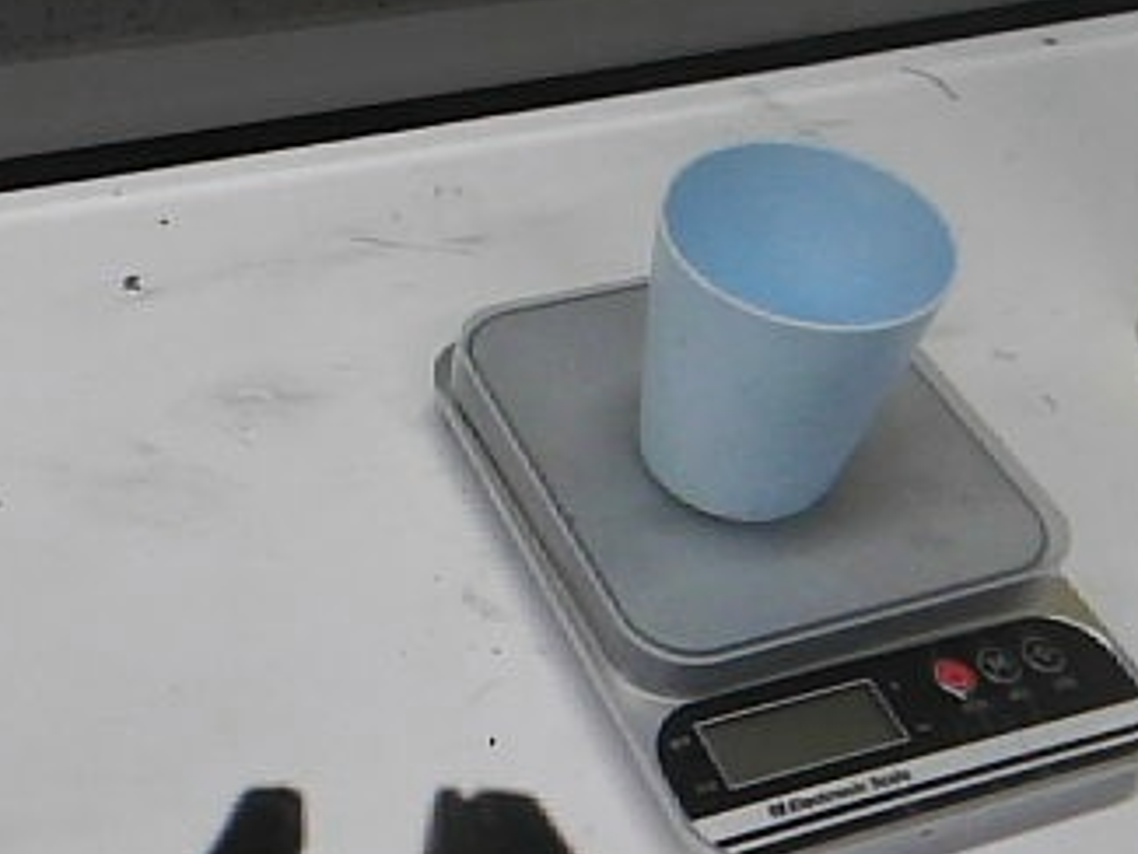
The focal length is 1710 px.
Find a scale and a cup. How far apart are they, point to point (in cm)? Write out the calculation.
Scale: pixel (863, 684), depth ≈ 46.0 cm
Cup: pixel (807, 264), depth ≈ 46.5 cm
Difference across the image ≈ 11.4 cm
Depth difference = 46.5 − 46.0 = 0.5 cm
Distance = √(difference across the image² + depth difference²) = √(11.4² + 0.5²) = 11.4 cm
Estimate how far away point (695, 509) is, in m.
0.477
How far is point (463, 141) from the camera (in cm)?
65.5
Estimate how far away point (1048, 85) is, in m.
0.722
